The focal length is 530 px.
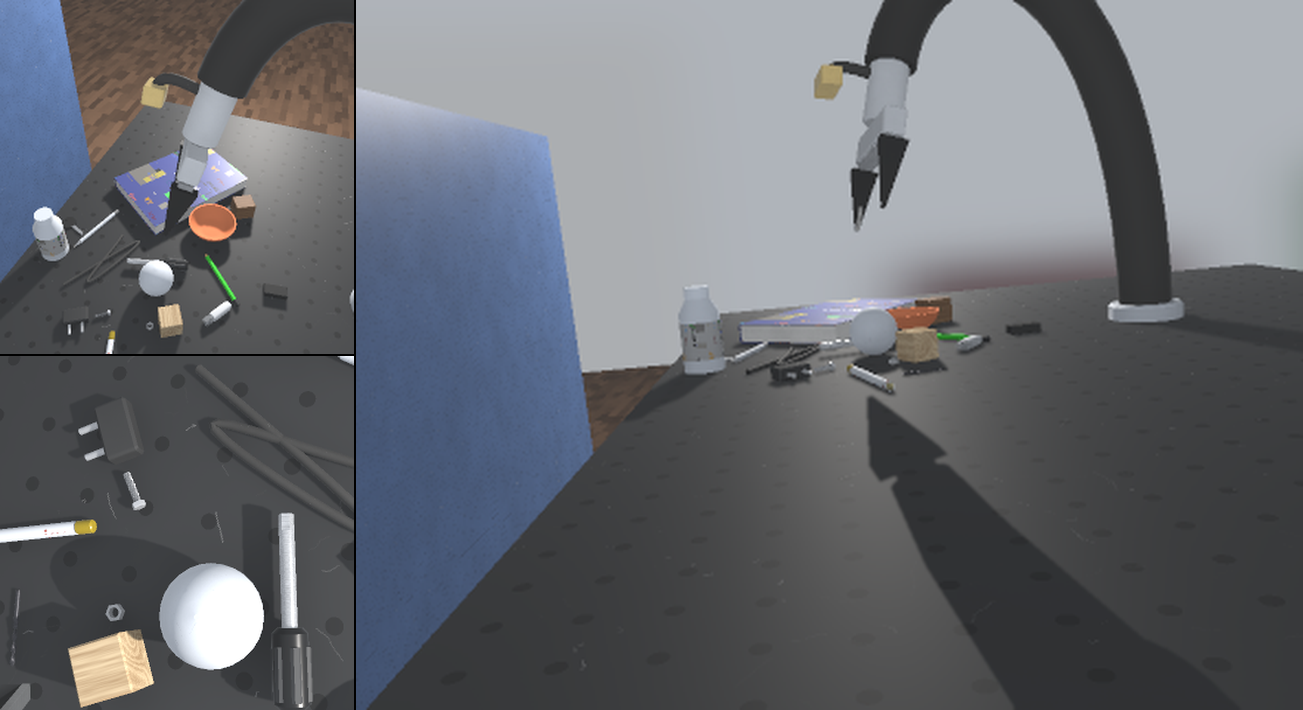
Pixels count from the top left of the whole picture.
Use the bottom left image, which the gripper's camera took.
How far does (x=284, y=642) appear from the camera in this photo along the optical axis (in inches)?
11.13

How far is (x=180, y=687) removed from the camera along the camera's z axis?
320 mm

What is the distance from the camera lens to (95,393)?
36.3 centimetres

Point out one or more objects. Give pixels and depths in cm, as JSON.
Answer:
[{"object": "ball", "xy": [211, 615], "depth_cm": 26.2}, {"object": "screwdriver", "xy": [290, 638], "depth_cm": 28.2}, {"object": "bolt", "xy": [134, 493], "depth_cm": 33.8}, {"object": "nut", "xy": [119, 612], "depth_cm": 33.2}, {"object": "block", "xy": [110, 667], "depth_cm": 30.0}]

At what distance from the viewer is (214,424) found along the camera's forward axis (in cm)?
32.7

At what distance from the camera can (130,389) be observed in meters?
0.355

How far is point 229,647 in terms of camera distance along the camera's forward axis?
0.871ft

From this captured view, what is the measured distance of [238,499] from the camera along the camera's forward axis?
1.056ft
